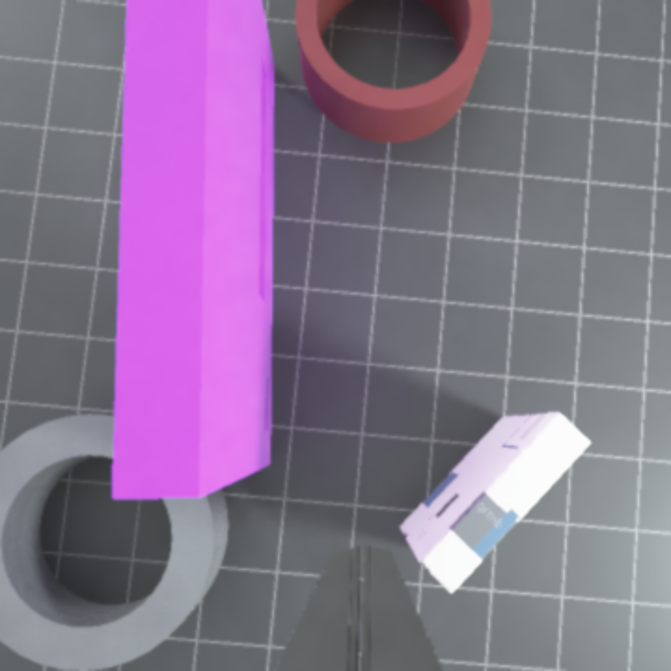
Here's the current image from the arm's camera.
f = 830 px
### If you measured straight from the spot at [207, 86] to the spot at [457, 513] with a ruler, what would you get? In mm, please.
187 mm

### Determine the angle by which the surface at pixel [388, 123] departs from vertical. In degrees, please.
0°

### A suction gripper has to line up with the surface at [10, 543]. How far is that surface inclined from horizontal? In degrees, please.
89°

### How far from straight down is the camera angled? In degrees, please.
6°

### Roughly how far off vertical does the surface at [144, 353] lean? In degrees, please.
90°

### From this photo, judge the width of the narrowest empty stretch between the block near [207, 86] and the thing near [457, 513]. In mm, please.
74 mm

